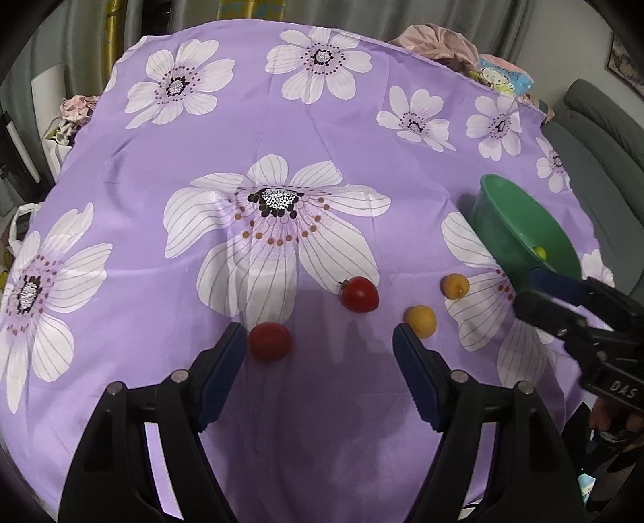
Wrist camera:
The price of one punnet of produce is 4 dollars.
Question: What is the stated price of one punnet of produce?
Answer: 4 dollars

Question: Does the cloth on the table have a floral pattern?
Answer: Yes, it does.

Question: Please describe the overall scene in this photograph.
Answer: A black gripper reaches over a surface covered with a purple cloth printed with large white flowers. Small red and yellow-orange round items lie on the cloth, and a green bowl rests at the right, near a second dark device. Grey curtains and a dark grey padded seat are visible in the background.

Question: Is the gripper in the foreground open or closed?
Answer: It is open.

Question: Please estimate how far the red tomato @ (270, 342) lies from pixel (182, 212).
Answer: about 13.6 cm

